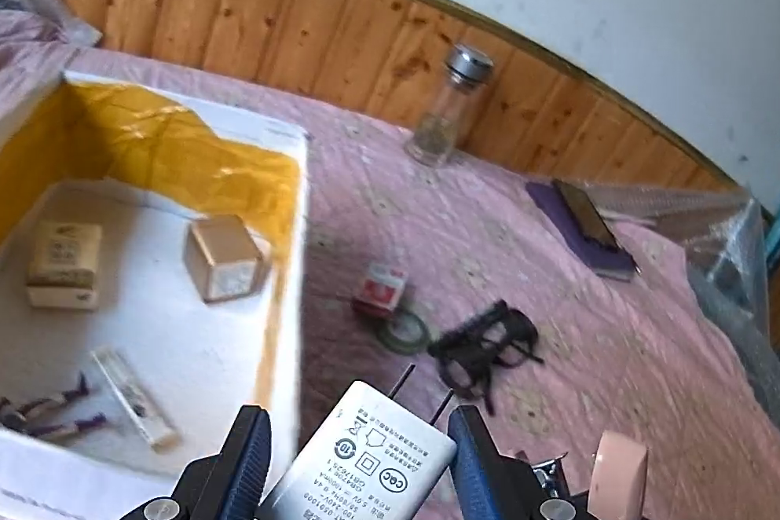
> Which way should a wrist camera swing, right or left, to re-center its view from the brown cardboard cube at (221,257) to the red-and-white small pack?
right
> If this camera image were flipped horizontally once, which side of the flat white charger would the slim pale tube be on: right or left?
right
> If a pointer landed on the brown cardboard cube at (221,257) when it was meant for the dark phone, which direction would correct it, left or right?
right
> If this photo were printed and then turned round through a full circle, which side would the dark phone be on, left or right?
right
> Explaining to a person looking back at the camera: is the purple notebook on their left or right relative to the slim pale tube?
left
> If the only one of the flat white charger and the red-and-white small pack left unmoved is the one nearest the lens, is the red-and-white small pack left unmoved?
no
